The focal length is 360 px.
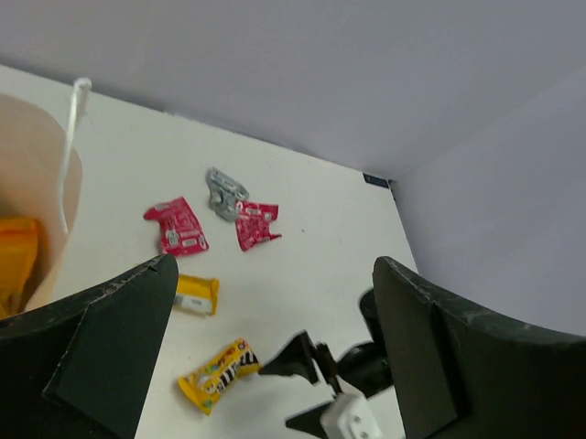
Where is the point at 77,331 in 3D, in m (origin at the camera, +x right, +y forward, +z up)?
(-0.048, 0.081, -0.025)

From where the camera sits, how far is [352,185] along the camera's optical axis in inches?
38.05

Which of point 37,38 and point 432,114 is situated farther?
point 432,114

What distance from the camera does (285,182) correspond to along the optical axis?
81.5 centimetres

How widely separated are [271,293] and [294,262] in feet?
0.305

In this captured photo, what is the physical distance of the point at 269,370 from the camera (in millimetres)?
469

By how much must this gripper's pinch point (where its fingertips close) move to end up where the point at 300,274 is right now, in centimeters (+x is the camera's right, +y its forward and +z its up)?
(3.5, 57.2, -8.7)

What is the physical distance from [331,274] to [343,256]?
0.226ft

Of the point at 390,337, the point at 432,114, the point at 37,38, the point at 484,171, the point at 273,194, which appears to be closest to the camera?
the point at 390,337

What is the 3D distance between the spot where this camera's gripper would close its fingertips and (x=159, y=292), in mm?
46

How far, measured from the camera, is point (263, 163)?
79.9 cm

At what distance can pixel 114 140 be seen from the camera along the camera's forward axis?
23.81 inches

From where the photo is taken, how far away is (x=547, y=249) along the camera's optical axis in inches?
31.45

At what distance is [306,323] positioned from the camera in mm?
676

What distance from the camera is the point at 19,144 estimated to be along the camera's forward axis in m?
0.303

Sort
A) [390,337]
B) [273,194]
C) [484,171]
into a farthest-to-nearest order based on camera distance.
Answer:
[484,171] > [273,194] > [390,337]

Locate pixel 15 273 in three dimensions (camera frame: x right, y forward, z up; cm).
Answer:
(-24.1, 31.7, -4.5)

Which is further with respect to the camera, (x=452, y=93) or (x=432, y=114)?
(x=432, y=114)

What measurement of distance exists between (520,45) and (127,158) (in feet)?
2.547

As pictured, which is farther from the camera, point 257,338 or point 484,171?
point 484,171

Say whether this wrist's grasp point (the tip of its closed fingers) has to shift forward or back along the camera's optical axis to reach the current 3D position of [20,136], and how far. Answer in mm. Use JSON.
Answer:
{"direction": "forward", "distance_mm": 148}

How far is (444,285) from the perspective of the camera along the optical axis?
0.975 meters

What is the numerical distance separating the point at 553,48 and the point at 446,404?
910 mm

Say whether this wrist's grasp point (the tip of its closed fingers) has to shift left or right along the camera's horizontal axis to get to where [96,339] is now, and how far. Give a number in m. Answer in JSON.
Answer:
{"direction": "left", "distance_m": 0.042}

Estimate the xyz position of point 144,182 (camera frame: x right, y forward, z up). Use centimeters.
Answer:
(-23.9, 60.4, 6.8)

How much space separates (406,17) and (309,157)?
1.260 ft

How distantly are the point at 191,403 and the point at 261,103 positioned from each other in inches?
21.90
